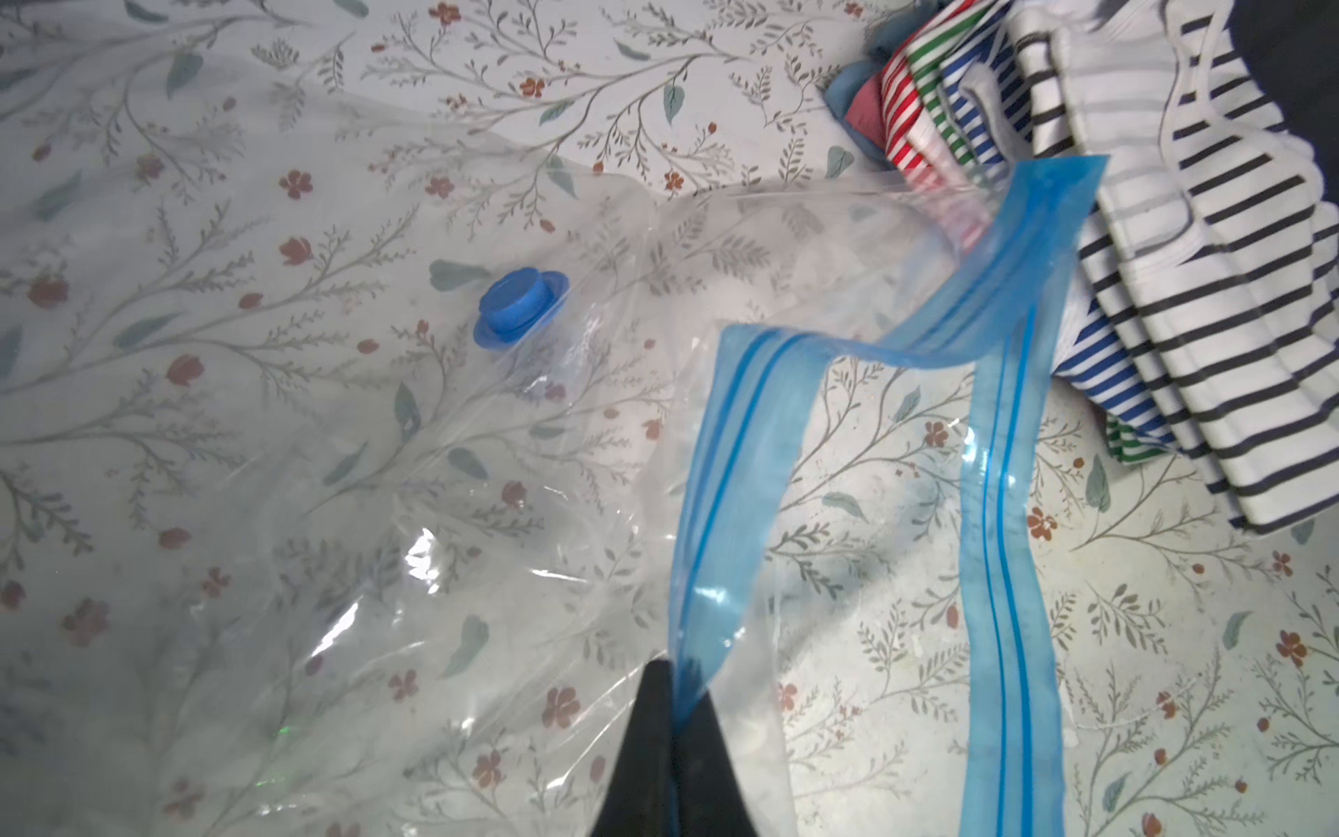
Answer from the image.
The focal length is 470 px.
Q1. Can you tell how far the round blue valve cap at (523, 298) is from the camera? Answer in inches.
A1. 9.3 in

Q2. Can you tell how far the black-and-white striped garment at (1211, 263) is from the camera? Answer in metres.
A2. 0.239 m

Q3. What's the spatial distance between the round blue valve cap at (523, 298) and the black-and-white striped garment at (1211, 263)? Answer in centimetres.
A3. 34.9 cm

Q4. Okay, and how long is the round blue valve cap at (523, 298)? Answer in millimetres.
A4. 56 mm

